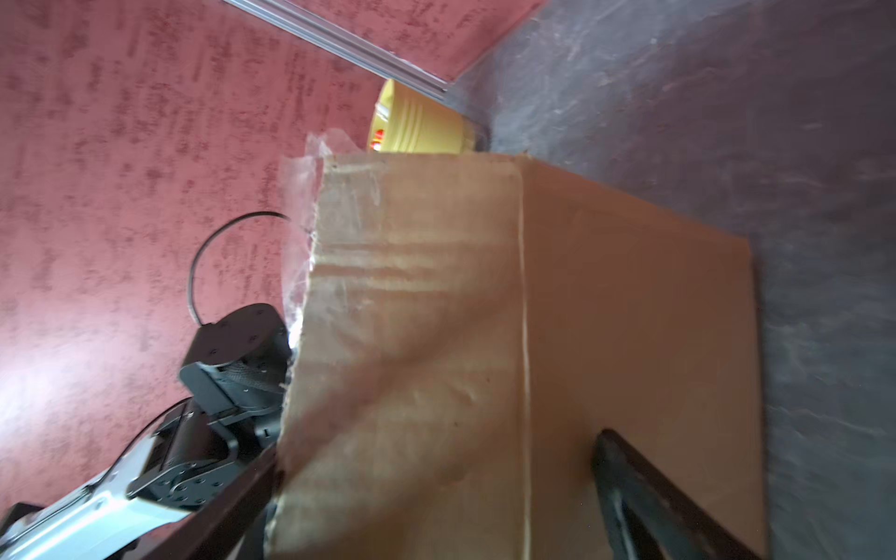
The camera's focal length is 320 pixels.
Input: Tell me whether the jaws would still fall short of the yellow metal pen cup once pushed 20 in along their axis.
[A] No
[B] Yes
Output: [A] No
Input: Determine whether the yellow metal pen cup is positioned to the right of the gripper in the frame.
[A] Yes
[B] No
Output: [B] No
